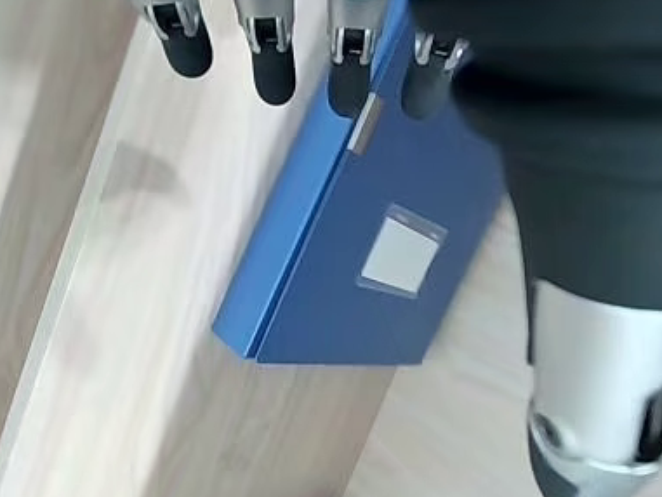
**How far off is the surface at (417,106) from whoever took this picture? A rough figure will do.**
The camera is 18 cm from the surface at (417,106).

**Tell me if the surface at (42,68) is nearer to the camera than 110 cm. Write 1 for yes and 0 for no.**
1

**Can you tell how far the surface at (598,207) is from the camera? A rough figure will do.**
7 cm.

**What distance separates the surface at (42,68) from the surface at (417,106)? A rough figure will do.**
approx 51 cm

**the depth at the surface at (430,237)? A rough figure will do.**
Roughly 41 cm from the viewpoint.

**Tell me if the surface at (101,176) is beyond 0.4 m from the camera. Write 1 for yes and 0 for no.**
0

